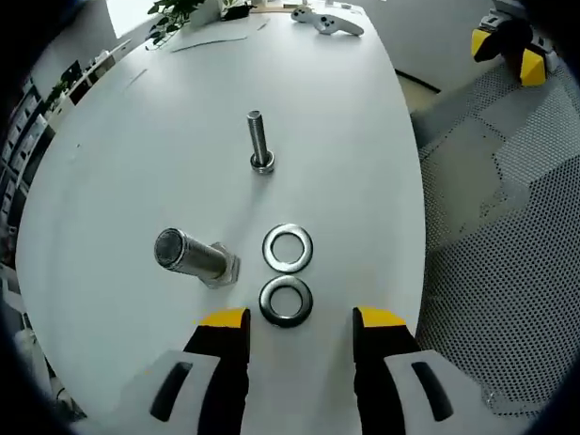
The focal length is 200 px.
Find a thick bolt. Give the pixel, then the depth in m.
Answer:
(194, 258), 0.085 m

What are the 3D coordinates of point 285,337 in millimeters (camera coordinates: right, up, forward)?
(-4, -84, 121)

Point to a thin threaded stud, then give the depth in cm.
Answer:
[258, 142], 13.1 cm

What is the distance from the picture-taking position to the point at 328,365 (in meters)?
0.112

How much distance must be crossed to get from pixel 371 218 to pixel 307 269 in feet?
0.217

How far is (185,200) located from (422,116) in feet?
0.967

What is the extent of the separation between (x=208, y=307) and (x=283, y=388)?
83 mm

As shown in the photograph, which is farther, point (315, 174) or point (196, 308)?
point (315, 174)

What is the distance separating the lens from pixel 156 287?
5.14 inches

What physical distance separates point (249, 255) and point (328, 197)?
76 millimetres

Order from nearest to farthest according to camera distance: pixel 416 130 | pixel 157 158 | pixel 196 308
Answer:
pixel 196 308
pixel 157 158
pixel 416 130

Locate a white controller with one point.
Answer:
(323,20)

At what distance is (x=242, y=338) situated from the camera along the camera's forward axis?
75 millimetres

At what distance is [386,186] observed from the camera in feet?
0.535

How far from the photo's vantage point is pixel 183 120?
0.196 m

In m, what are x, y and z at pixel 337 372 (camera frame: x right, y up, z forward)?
(0.034, -0.113, 0.110)

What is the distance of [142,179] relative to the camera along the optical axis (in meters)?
0.167

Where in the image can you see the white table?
[107,181]

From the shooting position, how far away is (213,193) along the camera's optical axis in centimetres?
16.0

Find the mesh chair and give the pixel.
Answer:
(511, 256)

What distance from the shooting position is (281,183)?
0.533ft

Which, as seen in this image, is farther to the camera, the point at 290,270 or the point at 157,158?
the point at 157,158
